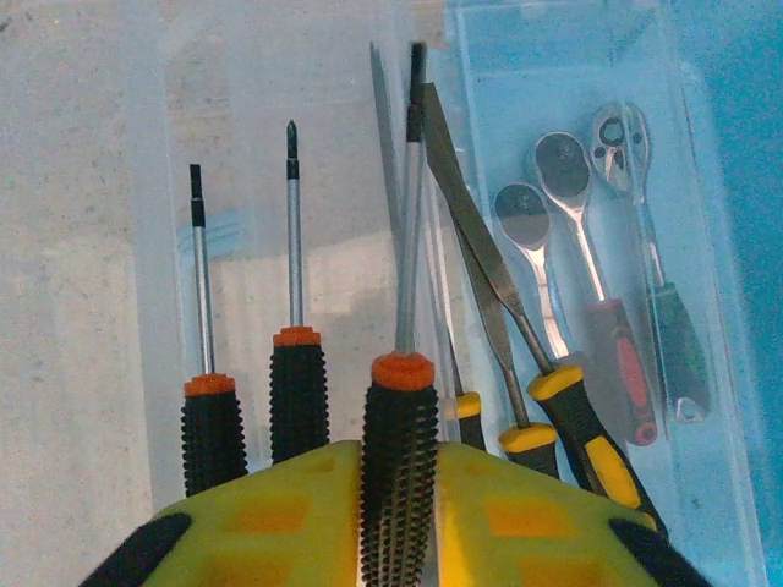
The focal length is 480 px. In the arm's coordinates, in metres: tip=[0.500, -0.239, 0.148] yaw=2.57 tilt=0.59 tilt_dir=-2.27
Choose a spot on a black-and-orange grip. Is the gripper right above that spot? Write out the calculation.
Black-and-orange grip: at (602, 470)
Where the gripper would land: (397, 467)
Error right in the image ≈ 0.063 m
Error up in the image ≈ -0.012 m
Image right, in the arm's axes = (cos(yaw), sin(yaw)) = (cos(2.57), sin(2.57)) = (-0.841, 0.541)
Image up, in the arm's axes = (-sin(yaw), cos(yaw)) = (-0.541, -0.841)
Move = error right × image right + error up × image up = 0.063 × (-0.841, 0.541) + (-0.012) × (-0.541, -0.841) = (-0.046, 0.044) m
Target = tip + move = (0.500, -0.239) + (-0.046, 0.044) = (0.454, -0.195) m
Length of the move = √((-0.046)² + 0.044²) = 0.064 m
Lined up (within 0.02 m)? 0.064 ≥ 0.02, so no
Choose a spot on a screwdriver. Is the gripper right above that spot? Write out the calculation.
Screwdriver: at (297, 391)
Where the gripper would land: (397, 467)
Error right in the image ≈ -0.021 m
Error up in the image ≈ 0.014 m
Image right, in the arm's axes = (cos(yaw), sin(yaw)) = (cos(2.57), sin(2.57)) = (-0.841, 0.541)
Image up, in the arm's axes = (-sin(yaw), cos(yaw)) = (-0.541, -0.841)
Move = error right × image right + error up × image up = -0.021 × (-0.841, 0.541) + 0.014 × (-0.541, -0.841) = (0.010, -0.023) m
Target = tip + move = (0.500, -0.239) + (0.010, -0.023) = (0.510, -0.262) m
Length of the move = √(0.010² + (-0.023)²) = 0.025 m
Lined up (within 0.02 m)? 0.025 ≥ 0.02, so no
